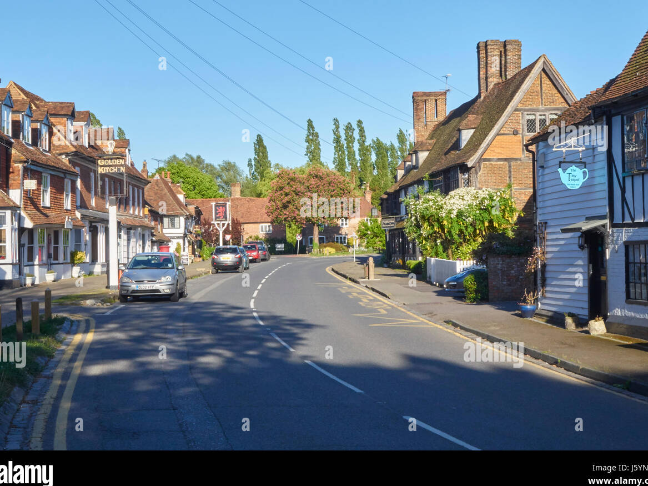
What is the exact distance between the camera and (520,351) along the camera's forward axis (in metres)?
12.8

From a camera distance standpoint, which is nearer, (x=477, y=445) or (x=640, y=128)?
(x=477, y=445)

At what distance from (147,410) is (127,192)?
42.1 meters

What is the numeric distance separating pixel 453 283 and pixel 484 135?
10.7 m

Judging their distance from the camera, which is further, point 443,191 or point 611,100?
point 443,191

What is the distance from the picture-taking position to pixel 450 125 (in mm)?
43851

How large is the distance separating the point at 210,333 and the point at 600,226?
30.1 feet

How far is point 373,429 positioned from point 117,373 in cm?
501

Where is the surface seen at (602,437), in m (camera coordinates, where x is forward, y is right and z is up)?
(6.91, 2.98, -2.08)

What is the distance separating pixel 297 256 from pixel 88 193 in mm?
41601

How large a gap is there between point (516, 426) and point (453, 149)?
31548 millimetres

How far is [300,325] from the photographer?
652 inches

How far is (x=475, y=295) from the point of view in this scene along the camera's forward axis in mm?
21308

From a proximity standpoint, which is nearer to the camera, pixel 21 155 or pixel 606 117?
pixel 606 117

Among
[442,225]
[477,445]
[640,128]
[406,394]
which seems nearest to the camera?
[477,445]

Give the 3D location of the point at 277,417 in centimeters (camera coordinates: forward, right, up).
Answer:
(753, -54, -203)

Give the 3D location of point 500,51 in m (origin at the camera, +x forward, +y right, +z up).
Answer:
(38.29, 10.51, 11.44)

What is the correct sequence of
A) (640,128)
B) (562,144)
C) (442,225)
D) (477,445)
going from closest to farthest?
(477,445)
(640,128)
(562,144)
(442,225)

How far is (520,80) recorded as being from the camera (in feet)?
110

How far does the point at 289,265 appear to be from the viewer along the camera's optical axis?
5375 cm

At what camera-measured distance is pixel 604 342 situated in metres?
13.2

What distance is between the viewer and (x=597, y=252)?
1559 cm

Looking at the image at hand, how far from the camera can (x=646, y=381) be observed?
31.1 ft
